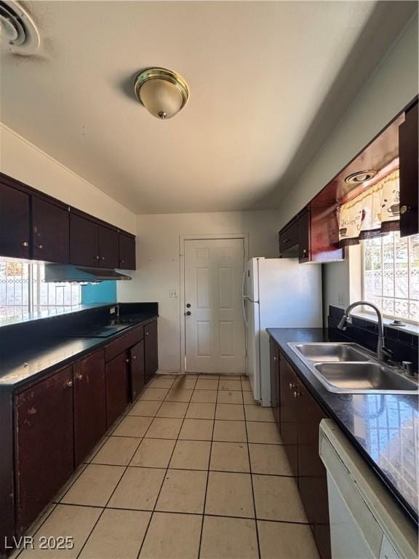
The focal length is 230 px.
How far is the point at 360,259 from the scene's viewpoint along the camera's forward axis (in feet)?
6.75

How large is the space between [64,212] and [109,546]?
7.40 feet

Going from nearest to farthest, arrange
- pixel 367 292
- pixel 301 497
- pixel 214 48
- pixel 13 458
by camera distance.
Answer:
pixel 214 48
pixel 13 458
pixel 301 497
pixel 367 292

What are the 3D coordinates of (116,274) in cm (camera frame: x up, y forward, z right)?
(6, 279, -110)

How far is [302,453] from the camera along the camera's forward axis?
137 centimetres

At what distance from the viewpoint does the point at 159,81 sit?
1.15 meters

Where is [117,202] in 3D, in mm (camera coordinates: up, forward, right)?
(995, 3039, -1193)

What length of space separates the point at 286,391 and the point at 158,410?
1.48 m

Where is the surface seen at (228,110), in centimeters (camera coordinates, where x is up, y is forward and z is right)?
(101, 140, 11)

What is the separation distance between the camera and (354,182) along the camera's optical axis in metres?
1.61

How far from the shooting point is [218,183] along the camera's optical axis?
2473mm

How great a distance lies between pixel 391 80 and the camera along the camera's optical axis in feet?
3.28

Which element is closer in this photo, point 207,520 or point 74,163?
point 207,520

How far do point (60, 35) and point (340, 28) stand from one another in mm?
1128

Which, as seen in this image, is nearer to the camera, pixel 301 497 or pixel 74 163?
pixel 301 497

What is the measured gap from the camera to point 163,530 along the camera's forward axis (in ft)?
4.35

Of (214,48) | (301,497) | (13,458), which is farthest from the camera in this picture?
(301,497)

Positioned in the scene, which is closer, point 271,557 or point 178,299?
point 271,557

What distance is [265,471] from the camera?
1.72 meters

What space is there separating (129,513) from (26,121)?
8.18 ft

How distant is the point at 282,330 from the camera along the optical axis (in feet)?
7.97

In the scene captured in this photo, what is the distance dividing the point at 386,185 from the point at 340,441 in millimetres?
1458

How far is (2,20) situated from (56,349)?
180 cm
